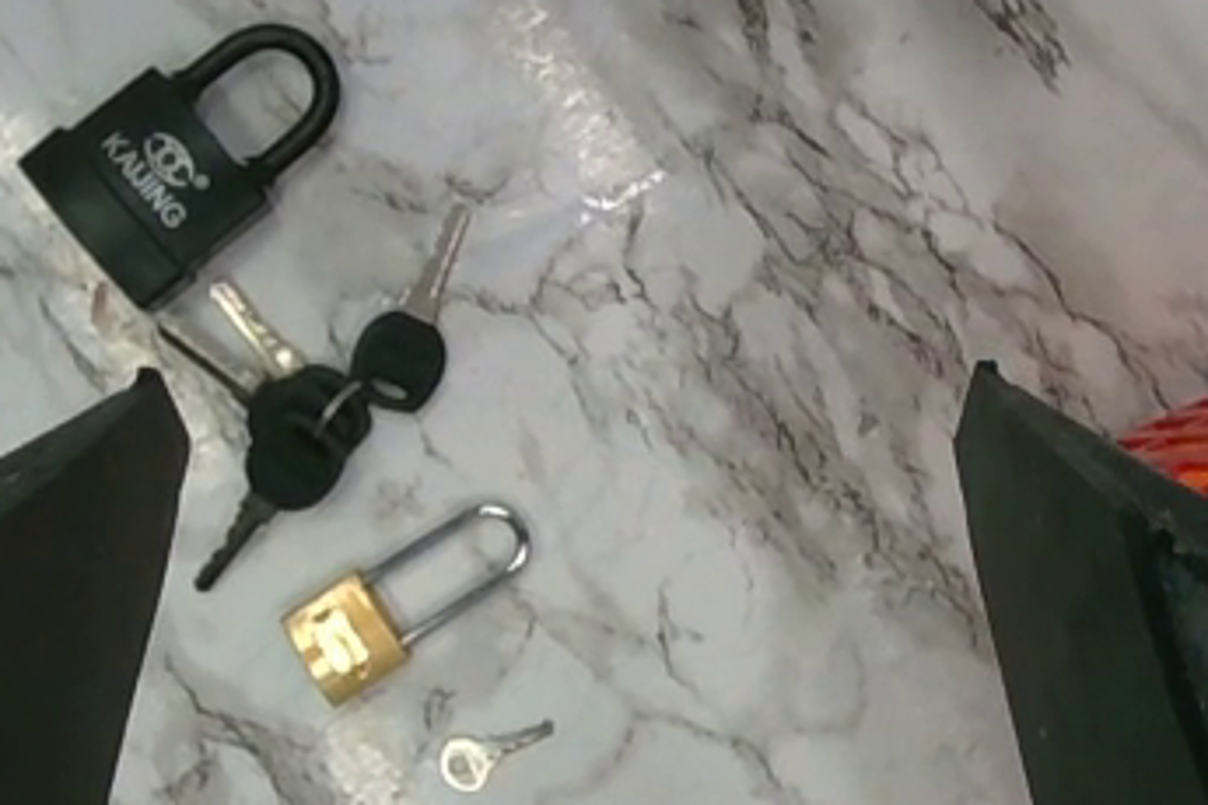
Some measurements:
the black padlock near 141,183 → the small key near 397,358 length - 0.087 m
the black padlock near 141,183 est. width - 0.052 m
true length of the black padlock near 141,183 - 0.087 m
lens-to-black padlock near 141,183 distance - 0.385 m
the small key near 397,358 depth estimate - 0.402 m
